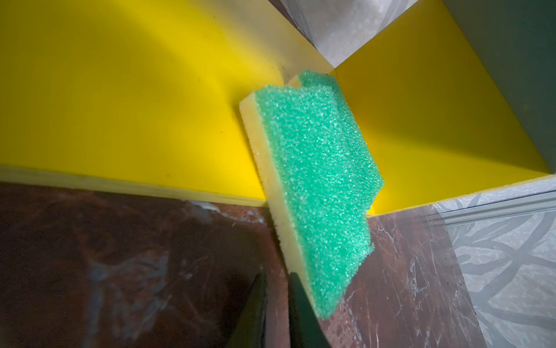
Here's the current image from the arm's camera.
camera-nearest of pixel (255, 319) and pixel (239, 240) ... Pixel (255, 319)
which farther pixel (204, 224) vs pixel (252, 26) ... Pixel (252, 26)
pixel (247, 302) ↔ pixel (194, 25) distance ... 0.140 m
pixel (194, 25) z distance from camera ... 0.116 m
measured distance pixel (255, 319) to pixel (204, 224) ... 0.046 m
